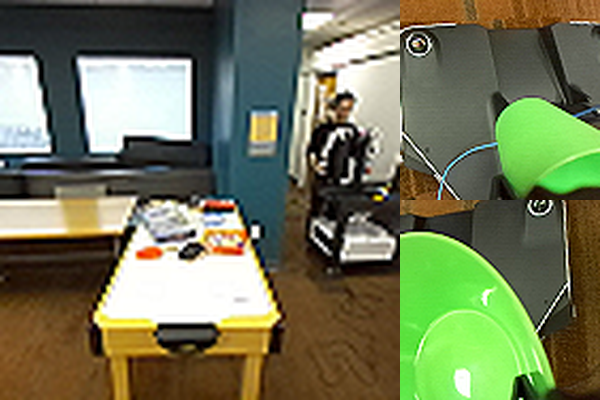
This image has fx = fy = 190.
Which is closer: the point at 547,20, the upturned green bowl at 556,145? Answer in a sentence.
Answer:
Out of the point at 547,20 and the upturned green bowl at 556,145, closest to the camera is the upturned green bowl at 556,145.
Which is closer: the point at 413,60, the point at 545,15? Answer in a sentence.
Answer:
Out of the point at 413,60 and the point at 545,15, closest to the camera is the point at 413,60.
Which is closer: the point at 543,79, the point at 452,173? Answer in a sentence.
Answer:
Out of the point at 543,79 and the point at 452,173, closest to the camera is the point at 452,173.
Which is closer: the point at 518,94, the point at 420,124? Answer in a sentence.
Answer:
Out of the point at 518,94 and the point at 420,124, closest to the camera is the point at 420,124.
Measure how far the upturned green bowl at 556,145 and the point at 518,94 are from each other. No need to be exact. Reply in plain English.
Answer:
Straight-line distance, the upturned green bowl at 556,145 to the point at 518,94: 390 millimeters.
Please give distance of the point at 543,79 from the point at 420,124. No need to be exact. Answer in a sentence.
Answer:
The point at 543,79 and the point at 420,124 are 339 millimeters apart.
